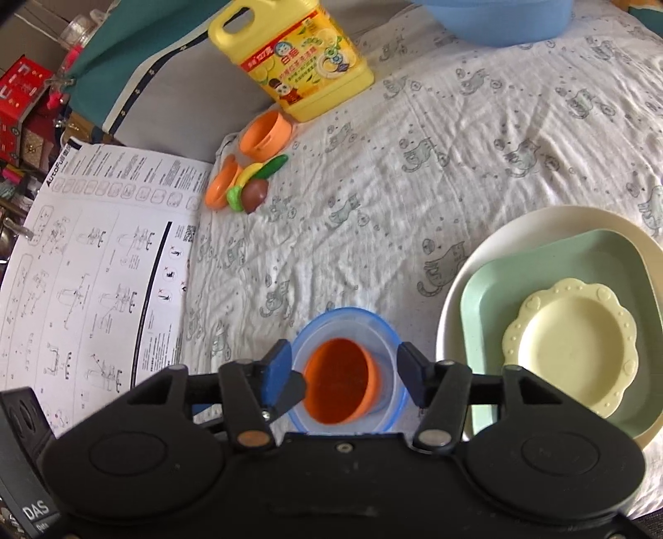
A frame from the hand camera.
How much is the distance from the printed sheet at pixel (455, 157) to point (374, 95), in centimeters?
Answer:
~17.4 centimeters
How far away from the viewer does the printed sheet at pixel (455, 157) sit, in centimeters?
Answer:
~26.8 centimeters
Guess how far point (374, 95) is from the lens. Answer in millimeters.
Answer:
~365 millimeters
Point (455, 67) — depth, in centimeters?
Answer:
~30.2 centimeters
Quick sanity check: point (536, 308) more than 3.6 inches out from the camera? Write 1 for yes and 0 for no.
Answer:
1
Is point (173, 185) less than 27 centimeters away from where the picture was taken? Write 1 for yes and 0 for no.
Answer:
0
